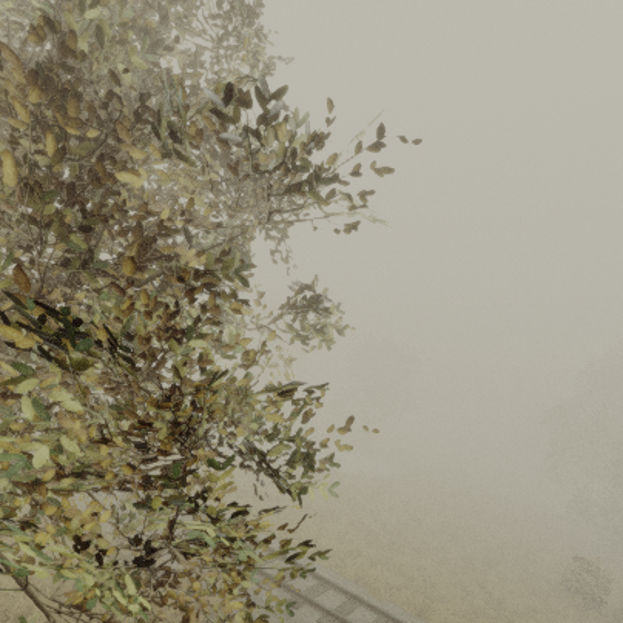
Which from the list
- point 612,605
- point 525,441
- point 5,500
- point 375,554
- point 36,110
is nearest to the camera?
point 5,500

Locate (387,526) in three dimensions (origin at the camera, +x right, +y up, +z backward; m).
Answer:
(3.76, -10.55, -22.65)

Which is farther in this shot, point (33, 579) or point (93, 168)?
point (33, 579)

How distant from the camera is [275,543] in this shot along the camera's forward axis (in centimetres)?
1632

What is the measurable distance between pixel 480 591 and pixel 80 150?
796 inches

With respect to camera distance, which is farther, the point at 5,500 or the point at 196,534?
the point at 5,500

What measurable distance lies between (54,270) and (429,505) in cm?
3104

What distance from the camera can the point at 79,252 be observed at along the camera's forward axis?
3.43 meters

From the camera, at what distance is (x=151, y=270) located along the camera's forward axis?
3353mm

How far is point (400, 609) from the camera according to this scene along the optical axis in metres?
14.1

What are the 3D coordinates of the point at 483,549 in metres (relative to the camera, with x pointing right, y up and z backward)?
(8.78, -12.15, -22.98)

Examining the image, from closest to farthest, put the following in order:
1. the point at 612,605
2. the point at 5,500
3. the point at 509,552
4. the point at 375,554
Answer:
the point at 5,500, the point at 375,554, the point at 612,605, the point at 509,552

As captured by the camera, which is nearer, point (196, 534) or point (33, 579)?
point (196, 534)

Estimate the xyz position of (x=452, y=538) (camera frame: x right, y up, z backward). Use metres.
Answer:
(7.59, -12.23, -24.43)

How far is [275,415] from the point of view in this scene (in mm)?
3057

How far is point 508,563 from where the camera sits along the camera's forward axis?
22246 millimetres

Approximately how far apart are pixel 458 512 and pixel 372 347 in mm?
22775

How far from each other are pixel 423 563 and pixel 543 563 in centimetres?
1005

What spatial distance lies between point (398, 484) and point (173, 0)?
3326 centimetres

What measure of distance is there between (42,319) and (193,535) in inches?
47.5

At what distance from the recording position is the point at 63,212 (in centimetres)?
313

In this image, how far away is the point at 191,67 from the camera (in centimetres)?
596
